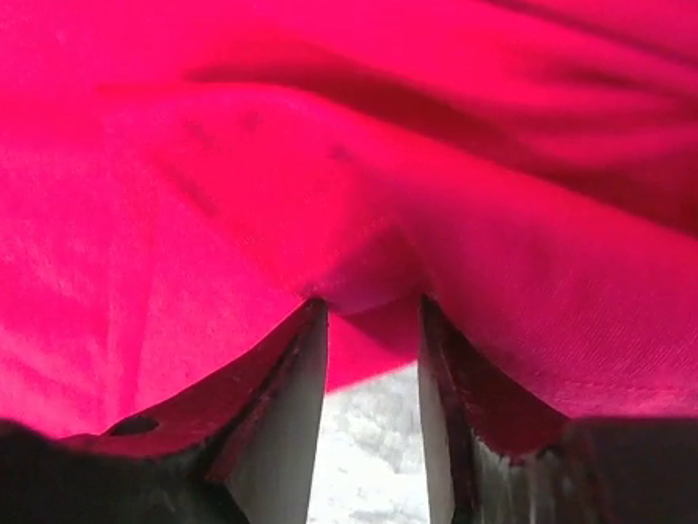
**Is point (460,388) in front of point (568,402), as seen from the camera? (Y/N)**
Y

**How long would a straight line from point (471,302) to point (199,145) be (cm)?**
6.9 cm or so.

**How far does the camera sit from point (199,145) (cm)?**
It's roughly 13.6 cm from the lens.

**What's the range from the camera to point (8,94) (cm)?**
Depth: 13.9 cm.

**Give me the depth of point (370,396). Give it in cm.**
Depth: 18.0 cm.

